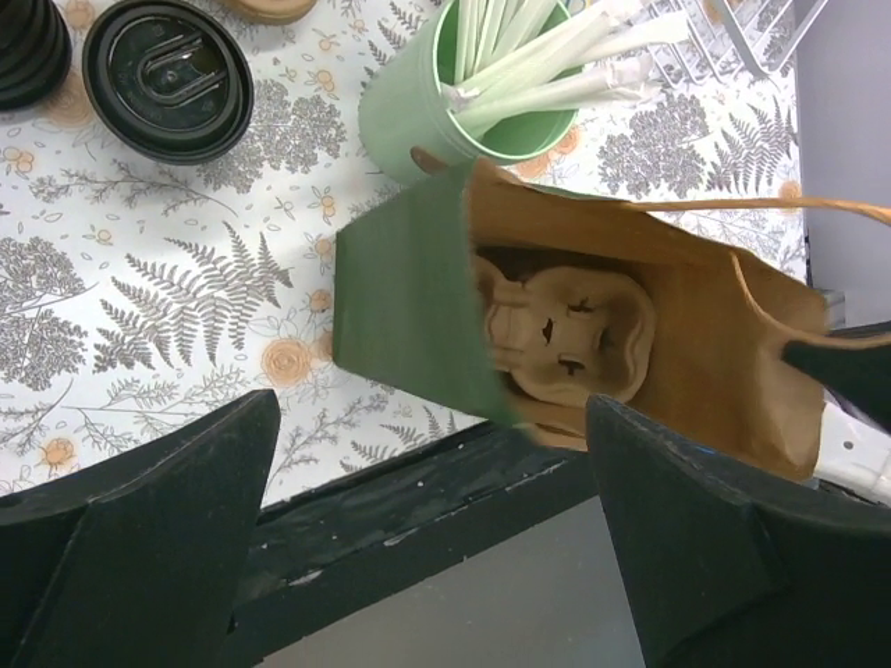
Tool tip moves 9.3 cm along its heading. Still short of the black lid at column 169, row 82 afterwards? Yes
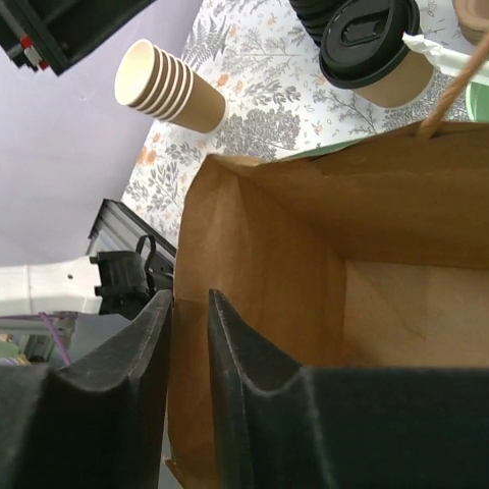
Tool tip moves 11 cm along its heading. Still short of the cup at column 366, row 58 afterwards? Yes
